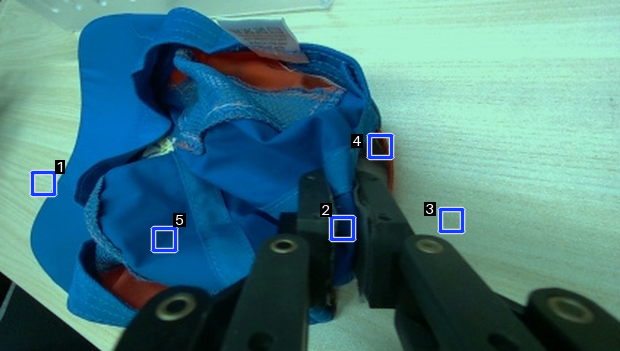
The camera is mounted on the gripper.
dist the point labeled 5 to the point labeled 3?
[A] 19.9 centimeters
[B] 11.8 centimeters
B

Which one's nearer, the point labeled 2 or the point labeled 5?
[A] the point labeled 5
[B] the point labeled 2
B

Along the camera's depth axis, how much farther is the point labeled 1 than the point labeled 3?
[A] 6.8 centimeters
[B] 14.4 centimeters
B

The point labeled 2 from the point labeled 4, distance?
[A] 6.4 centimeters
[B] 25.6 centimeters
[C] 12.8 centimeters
A

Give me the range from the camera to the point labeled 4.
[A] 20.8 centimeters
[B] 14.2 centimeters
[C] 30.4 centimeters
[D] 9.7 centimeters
B

